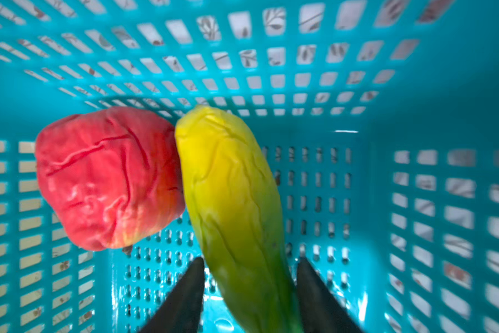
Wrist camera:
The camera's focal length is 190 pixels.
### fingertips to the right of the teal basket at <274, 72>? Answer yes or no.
No

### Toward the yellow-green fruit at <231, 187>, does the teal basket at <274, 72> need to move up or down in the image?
Down

